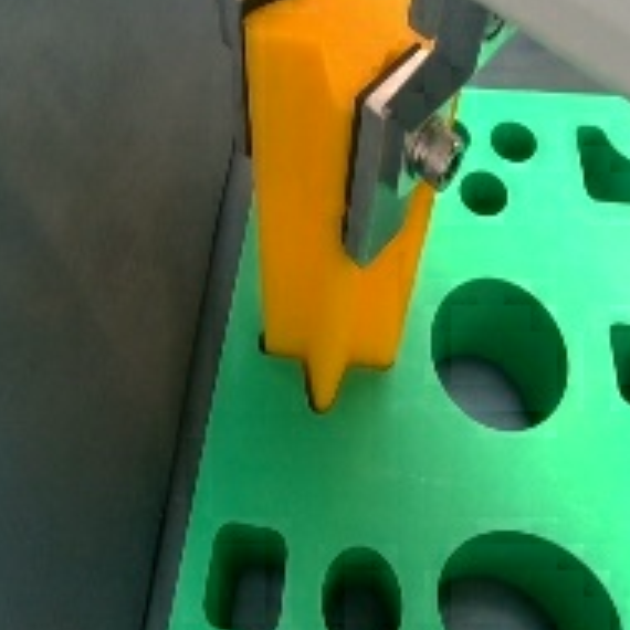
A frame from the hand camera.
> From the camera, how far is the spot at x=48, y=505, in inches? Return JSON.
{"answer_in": 7.8}
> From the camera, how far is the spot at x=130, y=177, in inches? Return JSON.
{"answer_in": 10.4}
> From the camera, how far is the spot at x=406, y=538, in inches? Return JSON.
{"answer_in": 6.7}
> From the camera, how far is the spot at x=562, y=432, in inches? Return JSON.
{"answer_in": 7.3}
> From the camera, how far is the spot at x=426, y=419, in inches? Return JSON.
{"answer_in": 7.4}
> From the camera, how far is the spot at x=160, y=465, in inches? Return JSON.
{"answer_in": 9.4}
